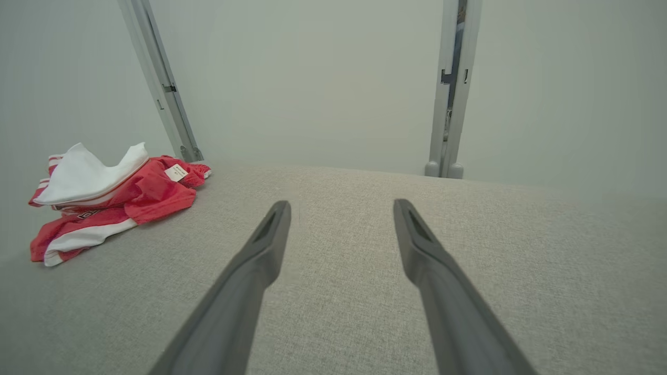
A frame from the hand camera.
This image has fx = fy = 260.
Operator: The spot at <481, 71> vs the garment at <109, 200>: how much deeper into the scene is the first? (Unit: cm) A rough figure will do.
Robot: 27 cm
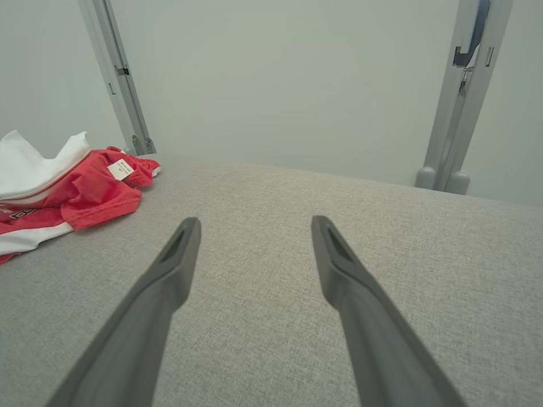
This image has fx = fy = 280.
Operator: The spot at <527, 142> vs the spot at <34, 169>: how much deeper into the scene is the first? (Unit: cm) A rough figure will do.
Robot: 25 cm
